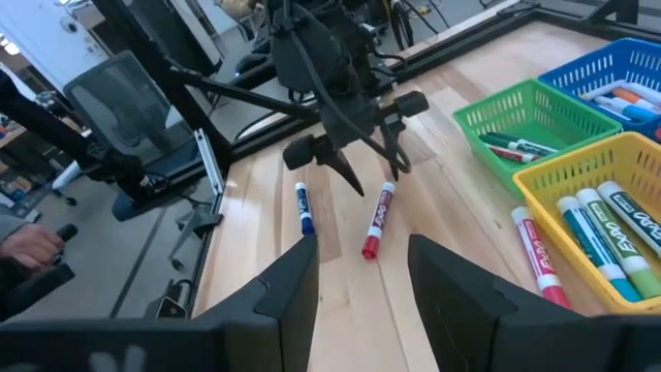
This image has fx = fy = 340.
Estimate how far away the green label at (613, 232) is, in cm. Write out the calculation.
Actual size ~ 5.8 cm
Edge pixels: (592, 201), (629, 256)
Size in pixels = sqrt((629 - 592)**2 + (256 - 201)**2) = 66 px
Depth = focal length * actual size / size in pixels = 340 * 5.8 / 66 = 29.9 cm
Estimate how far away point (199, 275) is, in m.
0.52
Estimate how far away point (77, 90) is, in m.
1.92
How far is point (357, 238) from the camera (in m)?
0.43
